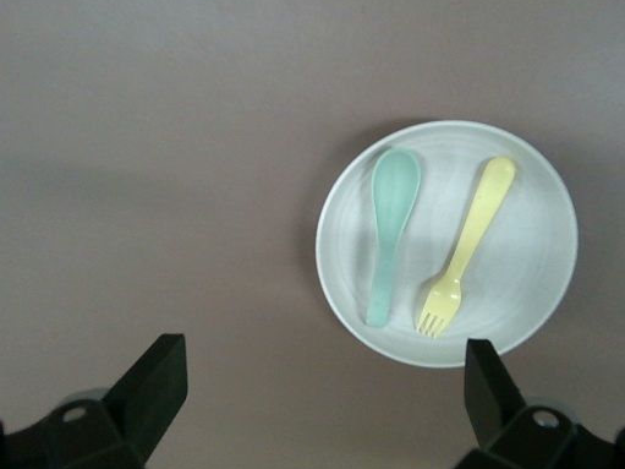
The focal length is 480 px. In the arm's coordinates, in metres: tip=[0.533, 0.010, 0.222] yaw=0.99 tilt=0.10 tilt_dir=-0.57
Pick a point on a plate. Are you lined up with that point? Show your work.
Plate: pixel (519, 272)
Spot straight below the gripper: (342, 214)
Offset right in the picture ≈ 0.143 m
Offset up in the picture ≈ -0.052 m
Picture right, in the arm's axes = (cos(yaw), sin(yaw)) = (cos(0.99), sin(0.99)) = (0.549, 0.836)
Picture up, in the arm's axes = (-sin(yaw), cos(yaw)) = (-0.836, 0.549)
Move = offset right × picture right + offset up × picture up = 0.143 × (0.549, 0.836) + (-0.052) × (-0.836, 0.549) = (0.122, 0.091) m
Target = tip + move = (0.533, 0.010) + (0.122, 0.091) = (0.655, 0.101) m
Distance to move = √(0.122² + 0.091²) = 0.152 m
Lined up (within 0.02 m)? 0.152 ≥ 0.02, so no
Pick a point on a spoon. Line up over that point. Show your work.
Spoon: pixel (396, 170)
Spot straight below the gripper: (342, 214)
Offset right in the picture ≈ 0.041 m
Offset up in the picture ≈ 0.035 m
Picture right, in the arm's axes = (cos(yaw), sin(yaw)) = (cos(0.99), sin(0.99)) = (0.549, 0.836)
Picture up, in the arm's axes = (-sin(yaw), cos(yaw)) = (-0.836, 0.549)
Move = offset right × picture right + offset up × picture up = 0.041 × (0.549, 0.836) + 0.035 × (-0.836, 0.549) = (-0.007, 0.053) m
Target = tip + move = (0.533, 0.010) + (-0.007, 0.053) = (0.526, 0.063) m
Distance to move = √((-0.007)² + 0.053²) = 0.053 m
Lined up already (within 0.02 m)? 0.053 ≥ 0.02, so no
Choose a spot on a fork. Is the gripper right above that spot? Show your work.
Fork: pixel (443, 301)
Spot straight below the gripper: (342, 214)
Offset right in the picture ≈ 0.080 m
Offset up in the picture ≈ -0.072 m
Picture right, in the arm's axes = (cos(yaw), sin(yaw)) = (cos(0.99), sin(0.99)) = (0.549, 0.836)
Picture up, in the arm's axes = (-sin(yaw), cos(yaw)) = (-0.836, 0.549)
Move = offset right × picture right + offset up × picture up = 0.080 × (0.549, 0.836) + (-0.072) × (-0.836, 0.549) = (0.104, 0.027) m
Target = tip + move = (0.533, 0.010) + (0.104, 0.027) = (0.637, 0.037) m
Distance to move = √(0.104² + 0.027²) = 0.107 m
Lined up (within 0.02 m)? 0.107 ≥ 0.02, so no
